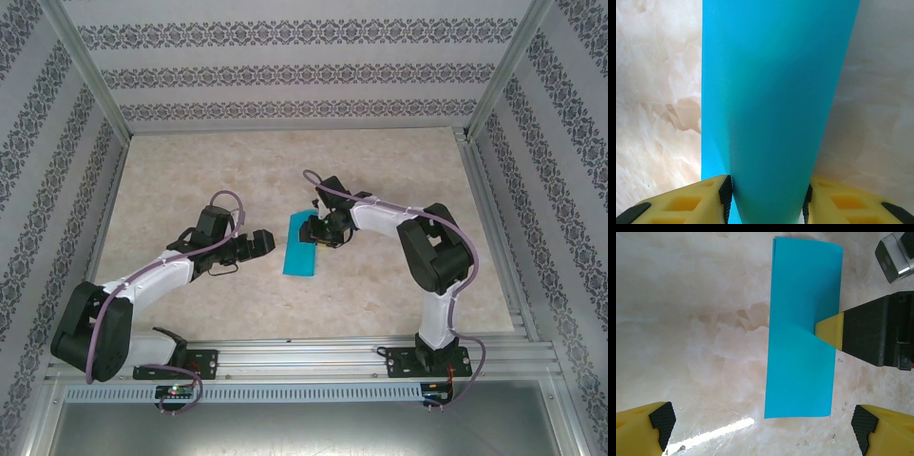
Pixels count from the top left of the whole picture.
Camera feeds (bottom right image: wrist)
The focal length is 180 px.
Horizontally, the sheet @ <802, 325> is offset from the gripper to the right.
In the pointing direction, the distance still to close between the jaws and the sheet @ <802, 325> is 0.13 m.
